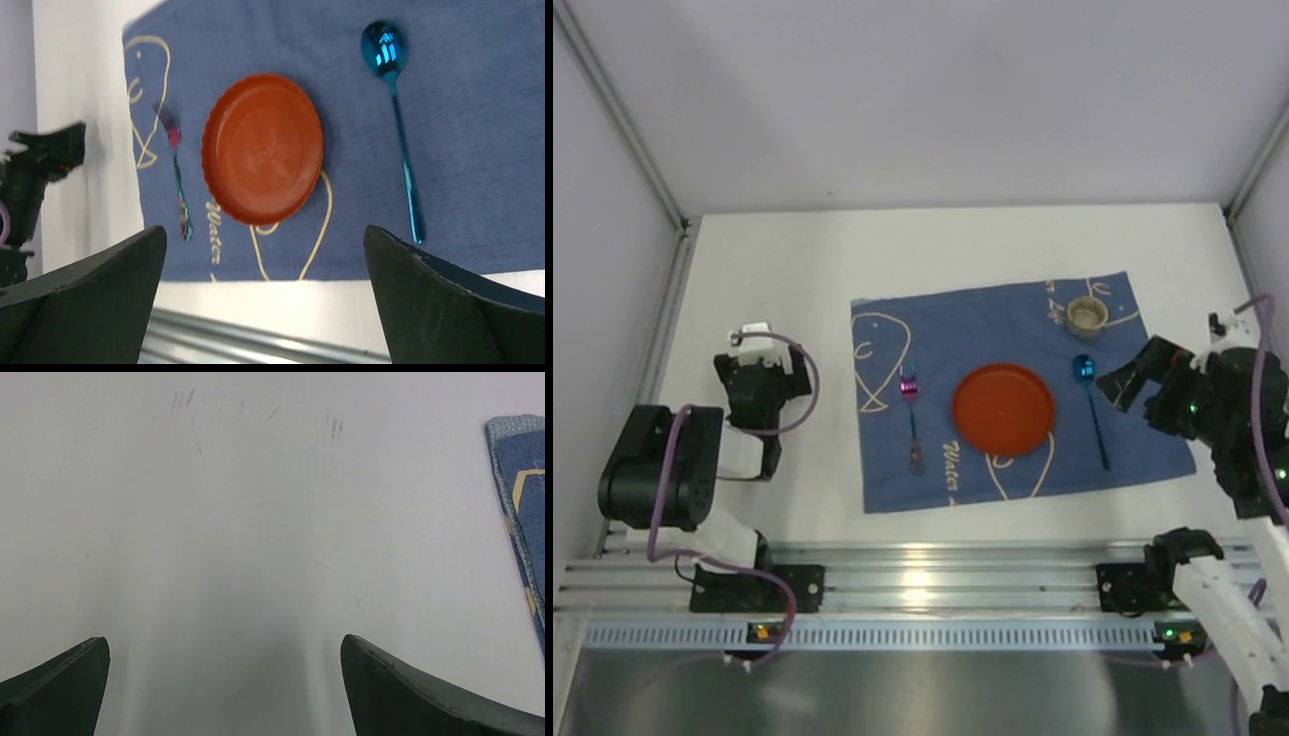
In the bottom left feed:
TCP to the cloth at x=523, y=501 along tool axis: 8.7 centimeters
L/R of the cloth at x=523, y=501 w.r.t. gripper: Right
